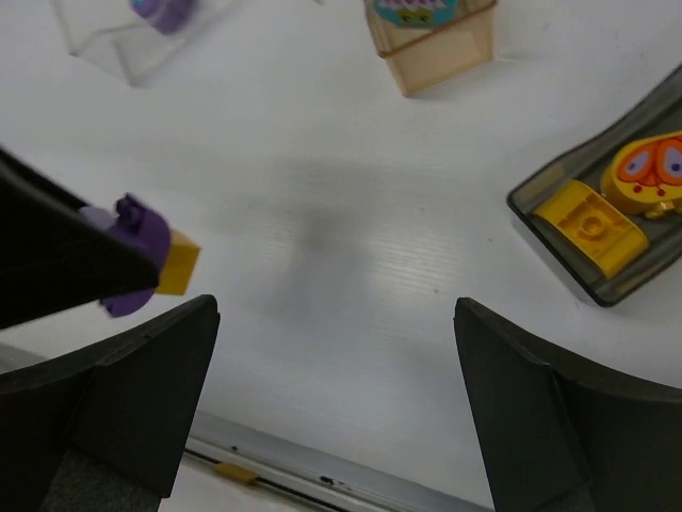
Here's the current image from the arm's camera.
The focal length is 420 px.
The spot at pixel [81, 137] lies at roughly 45.6 centimeters from the camera.
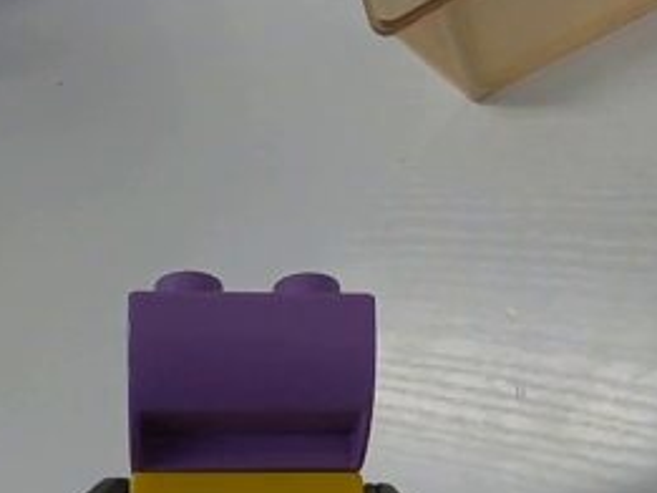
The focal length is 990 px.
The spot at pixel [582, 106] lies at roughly 30.5 centimeters from the camera.
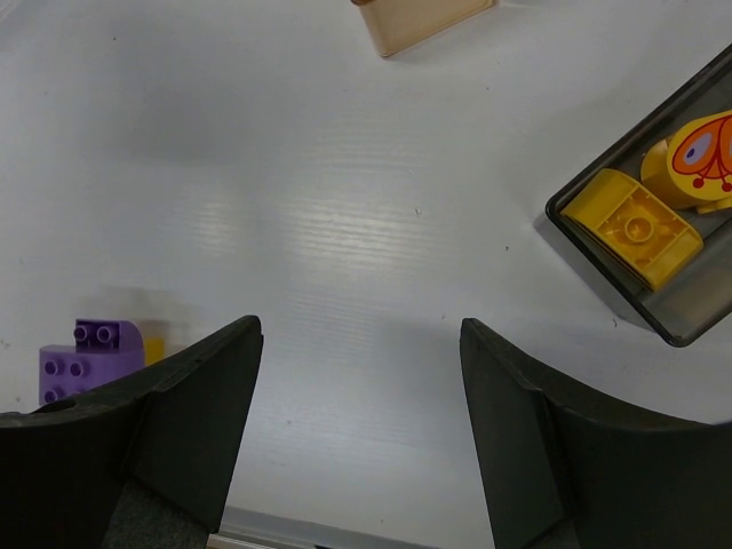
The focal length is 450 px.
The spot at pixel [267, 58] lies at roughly 27.8 centimeters from the camera.
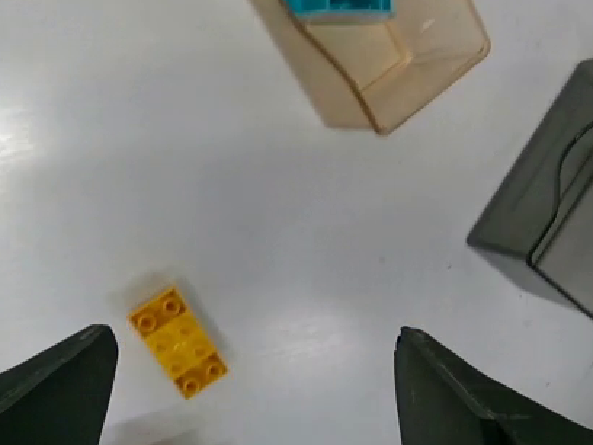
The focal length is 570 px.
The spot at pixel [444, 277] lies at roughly 40.3 centimeters from the camera.
